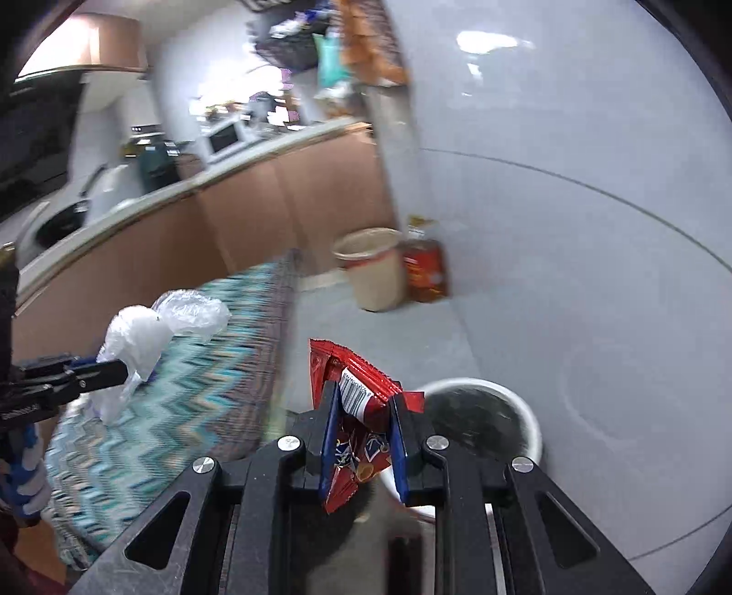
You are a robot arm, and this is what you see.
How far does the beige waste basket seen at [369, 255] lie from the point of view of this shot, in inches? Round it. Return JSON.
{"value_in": 40}
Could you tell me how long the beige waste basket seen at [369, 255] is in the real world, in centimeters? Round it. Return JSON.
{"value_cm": 36}
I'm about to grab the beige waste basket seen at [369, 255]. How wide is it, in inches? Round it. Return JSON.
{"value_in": 9}
